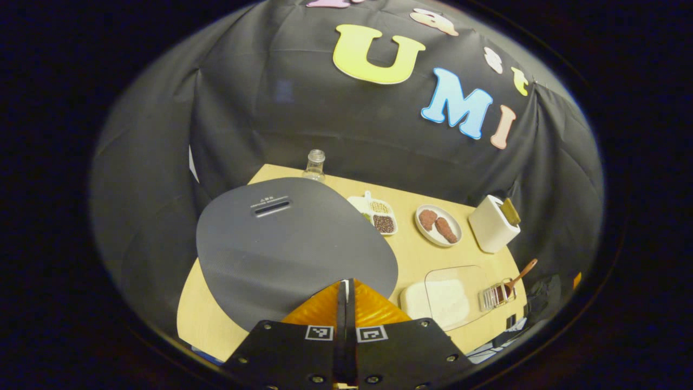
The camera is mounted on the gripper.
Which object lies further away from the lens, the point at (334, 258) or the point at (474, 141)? Probably the point at (474, 141).
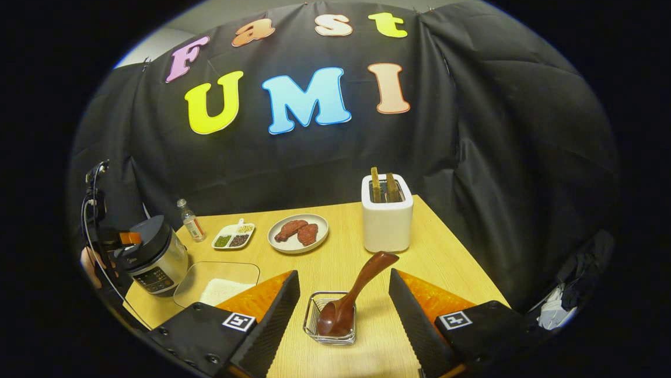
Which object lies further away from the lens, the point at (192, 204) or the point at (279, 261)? Probably the point at (192, 204).
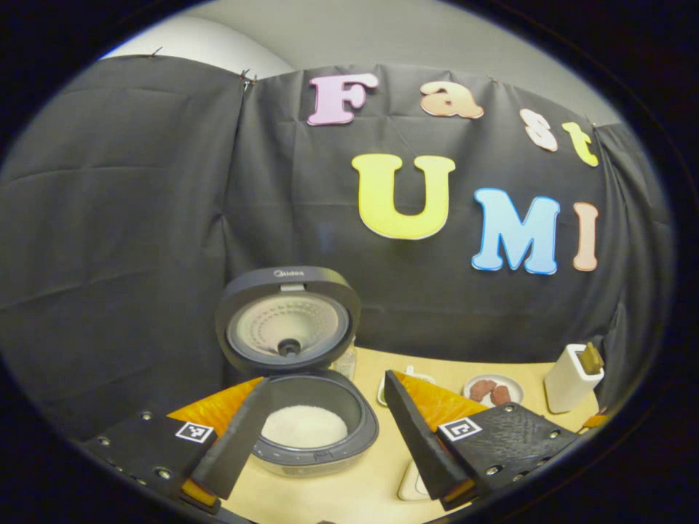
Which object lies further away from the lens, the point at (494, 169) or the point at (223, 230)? Probably the point at (223, 230).
